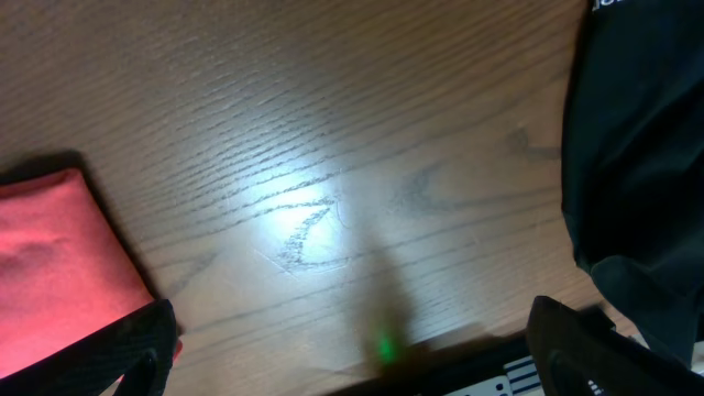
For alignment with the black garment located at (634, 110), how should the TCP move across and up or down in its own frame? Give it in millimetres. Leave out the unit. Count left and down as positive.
[-165, -31]
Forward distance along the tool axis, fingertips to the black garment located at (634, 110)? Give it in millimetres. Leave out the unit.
136
